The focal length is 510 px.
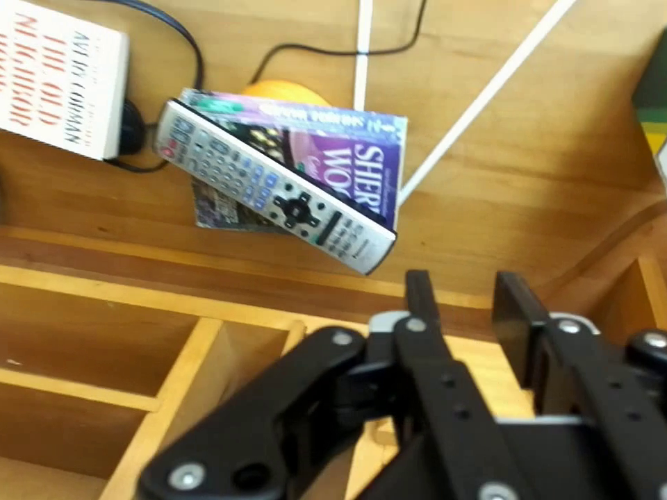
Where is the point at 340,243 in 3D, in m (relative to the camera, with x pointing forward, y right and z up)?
(0.402, 0.006, 0.005)

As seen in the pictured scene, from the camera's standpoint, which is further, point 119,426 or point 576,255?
point 576,255

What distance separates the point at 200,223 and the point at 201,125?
10.4 cm

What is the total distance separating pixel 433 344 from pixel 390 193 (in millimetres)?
282

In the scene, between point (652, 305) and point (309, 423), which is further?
point (652, 305)

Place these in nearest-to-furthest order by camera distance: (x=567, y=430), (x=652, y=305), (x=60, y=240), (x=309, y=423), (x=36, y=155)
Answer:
(x=567, y=430), (x=309, y=423), (x=652, y=305), (x=36, y=155), (x=60, y=240)

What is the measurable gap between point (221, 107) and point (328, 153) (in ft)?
0.28

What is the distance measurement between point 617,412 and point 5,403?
430 millimetres

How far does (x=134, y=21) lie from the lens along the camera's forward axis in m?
0.43

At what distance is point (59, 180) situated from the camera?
574 millimetres

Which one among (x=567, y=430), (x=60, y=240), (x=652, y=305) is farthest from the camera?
(x=60, y=240)

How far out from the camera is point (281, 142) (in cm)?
38.0

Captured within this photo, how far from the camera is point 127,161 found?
0.53 meters

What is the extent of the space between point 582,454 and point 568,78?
1.186 ft

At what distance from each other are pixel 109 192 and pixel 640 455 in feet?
1.91

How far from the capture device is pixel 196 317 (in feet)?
1.34

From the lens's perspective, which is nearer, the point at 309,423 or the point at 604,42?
the point at 309,423

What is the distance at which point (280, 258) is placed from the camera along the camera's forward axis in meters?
0.57

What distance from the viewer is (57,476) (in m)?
0.47

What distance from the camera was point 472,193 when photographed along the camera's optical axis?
46.4 centimetres

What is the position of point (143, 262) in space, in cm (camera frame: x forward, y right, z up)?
(61.0, -22.0, -1.5)

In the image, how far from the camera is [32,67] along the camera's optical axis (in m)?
0.44

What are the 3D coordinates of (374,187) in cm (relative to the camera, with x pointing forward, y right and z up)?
(39.0, 3.1, 4.8)
